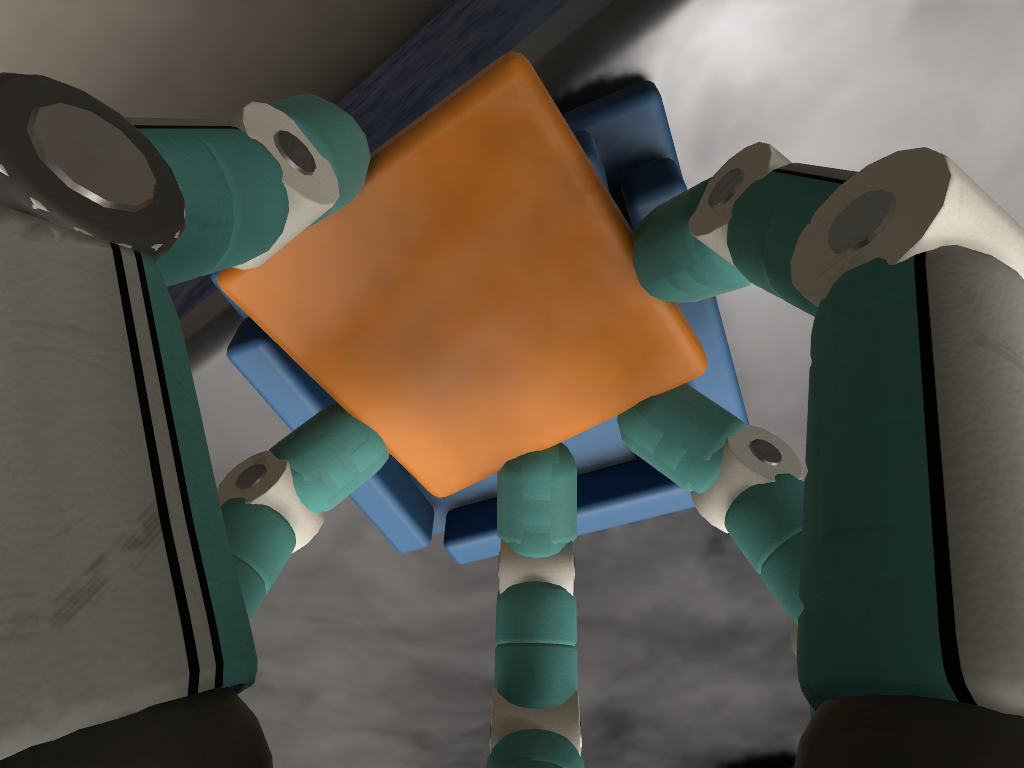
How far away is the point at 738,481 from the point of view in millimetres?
127

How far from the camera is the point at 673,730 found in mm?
402

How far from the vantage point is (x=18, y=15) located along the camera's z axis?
920mm

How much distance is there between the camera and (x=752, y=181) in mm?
93

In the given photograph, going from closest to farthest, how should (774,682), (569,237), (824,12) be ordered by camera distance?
(569,237), (824,12), (774,682)

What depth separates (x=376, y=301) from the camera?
0.126 metres

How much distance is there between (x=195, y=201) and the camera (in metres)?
0.068

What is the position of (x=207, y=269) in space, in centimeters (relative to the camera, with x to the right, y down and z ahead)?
(-3.5, -1.3, 7.6)

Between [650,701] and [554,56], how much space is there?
1.124ft

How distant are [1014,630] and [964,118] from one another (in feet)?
0.570

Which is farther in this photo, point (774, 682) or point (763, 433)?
point (774, 682)

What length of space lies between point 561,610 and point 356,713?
0.304 metres

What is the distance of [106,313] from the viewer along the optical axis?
50 mm

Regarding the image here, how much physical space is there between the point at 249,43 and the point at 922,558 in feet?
3.591

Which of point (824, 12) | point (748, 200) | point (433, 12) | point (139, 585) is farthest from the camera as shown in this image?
point (433, 12)

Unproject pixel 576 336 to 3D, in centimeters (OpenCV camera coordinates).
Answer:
(1.2, -0.9, 12.8)

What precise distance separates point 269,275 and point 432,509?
0.140 meters

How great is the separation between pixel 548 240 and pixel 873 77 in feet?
0.346

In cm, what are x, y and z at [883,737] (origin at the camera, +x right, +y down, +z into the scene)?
(2.2, 2.1, 4.0)

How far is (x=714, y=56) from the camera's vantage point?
0.160 metres

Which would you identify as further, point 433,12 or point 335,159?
point 433,12

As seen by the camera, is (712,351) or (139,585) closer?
(139,585)

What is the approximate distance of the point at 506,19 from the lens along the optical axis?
51.6cm
